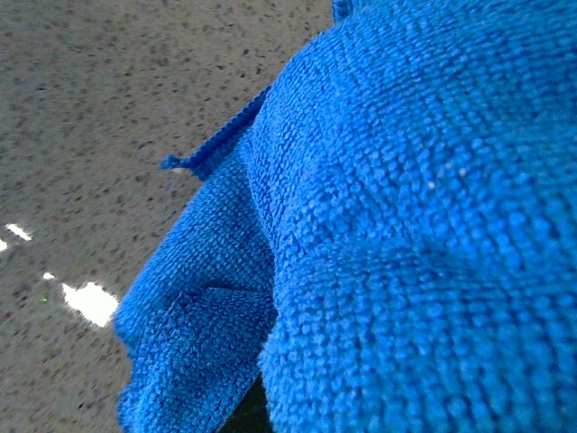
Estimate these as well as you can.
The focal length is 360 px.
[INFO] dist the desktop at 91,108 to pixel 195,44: 0.047 m
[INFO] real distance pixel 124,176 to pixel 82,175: 0.018 m
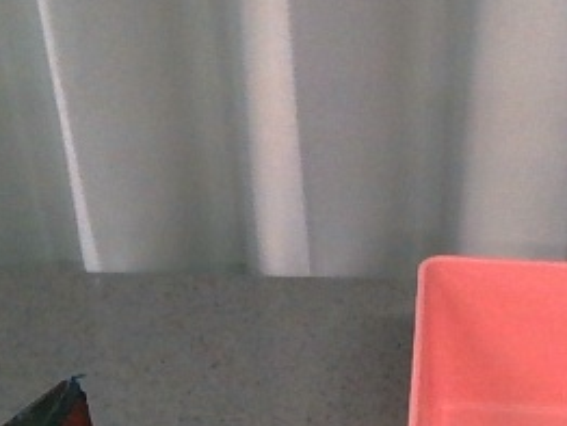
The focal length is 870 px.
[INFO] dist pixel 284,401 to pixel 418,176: 0.203 m
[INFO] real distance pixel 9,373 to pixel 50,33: 0.226 m
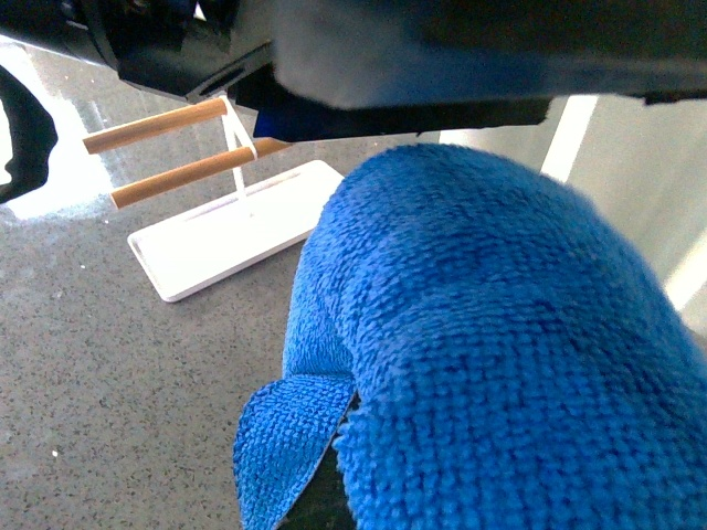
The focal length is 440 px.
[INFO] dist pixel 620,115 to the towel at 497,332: 0.386 m
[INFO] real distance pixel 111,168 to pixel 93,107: 0.180 m
